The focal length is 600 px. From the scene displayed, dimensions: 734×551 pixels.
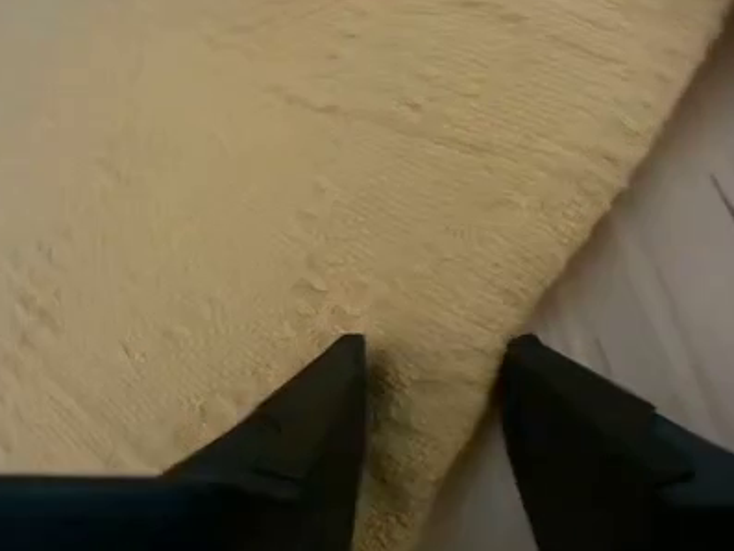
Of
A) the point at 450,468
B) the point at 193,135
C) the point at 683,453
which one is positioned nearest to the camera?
the point at 683,453

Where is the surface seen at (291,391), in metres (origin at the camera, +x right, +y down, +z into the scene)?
(-0.010, 0.015, 0.080)

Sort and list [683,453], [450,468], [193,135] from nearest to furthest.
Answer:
[683,453] → [450,468] → [193,135]

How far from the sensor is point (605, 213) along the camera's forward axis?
0.377ft

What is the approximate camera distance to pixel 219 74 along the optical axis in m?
0.15

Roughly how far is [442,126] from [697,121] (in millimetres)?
50

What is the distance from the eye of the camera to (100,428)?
0.394 ft

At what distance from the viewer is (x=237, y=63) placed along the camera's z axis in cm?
14.6

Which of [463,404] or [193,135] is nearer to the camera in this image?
[463,404]

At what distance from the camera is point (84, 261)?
134mm

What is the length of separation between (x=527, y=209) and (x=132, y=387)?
8.7 centimetres

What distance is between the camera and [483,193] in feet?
0.39

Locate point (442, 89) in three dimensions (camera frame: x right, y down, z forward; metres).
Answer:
(0.016, -0.040, 0.129)

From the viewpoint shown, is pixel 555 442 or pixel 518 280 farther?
pixel 518 280

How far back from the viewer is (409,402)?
107 mm

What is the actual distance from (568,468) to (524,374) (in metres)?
0.02

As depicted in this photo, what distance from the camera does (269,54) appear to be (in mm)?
145

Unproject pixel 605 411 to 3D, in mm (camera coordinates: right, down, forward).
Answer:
(29, 17, 74)

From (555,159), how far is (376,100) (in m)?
0.04

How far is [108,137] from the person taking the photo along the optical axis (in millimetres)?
145

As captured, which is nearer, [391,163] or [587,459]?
[587,459]

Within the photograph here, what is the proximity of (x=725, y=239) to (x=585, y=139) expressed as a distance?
0.03m

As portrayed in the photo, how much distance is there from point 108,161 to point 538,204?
10.0 cm
